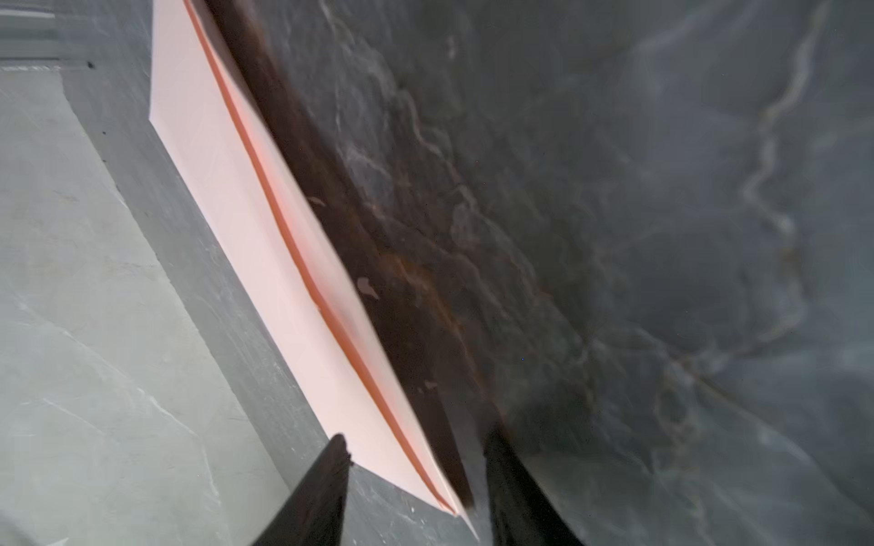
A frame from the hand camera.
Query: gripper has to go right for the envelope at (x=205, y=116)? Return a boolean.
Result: false
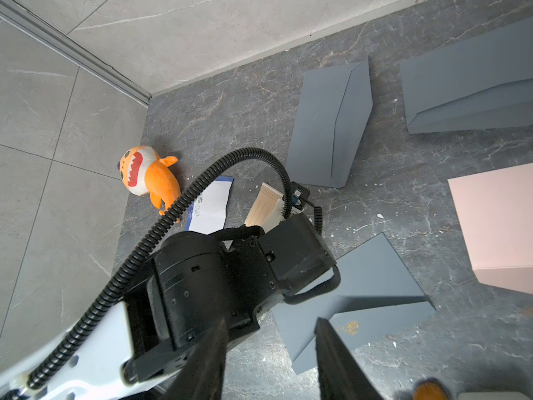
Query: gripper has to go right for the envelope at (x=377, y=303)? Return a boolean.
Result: true
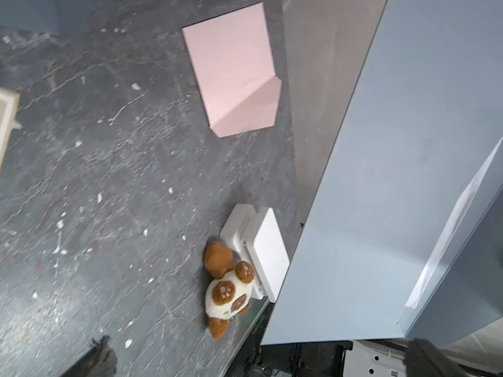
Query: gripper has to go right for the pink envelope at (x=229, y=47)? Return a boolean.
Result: false
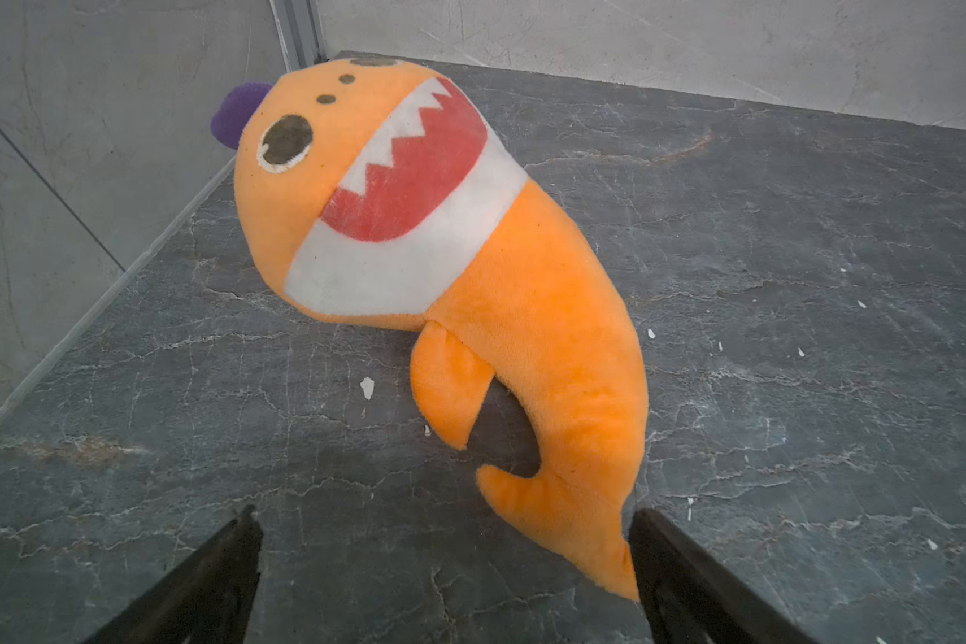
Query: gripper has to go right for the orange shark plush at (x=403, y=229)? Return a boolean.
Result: false
